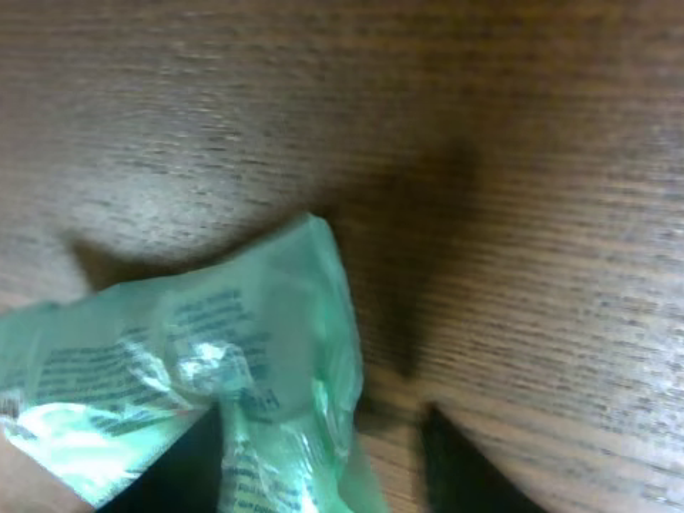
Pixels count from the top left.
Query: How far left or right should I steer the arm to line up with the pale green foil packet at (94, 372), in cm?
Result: 4.9 centimeters to the left, roughly.
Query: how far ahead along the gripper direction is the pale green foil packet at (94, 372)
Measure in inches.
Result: Estimated 0.3 inches.
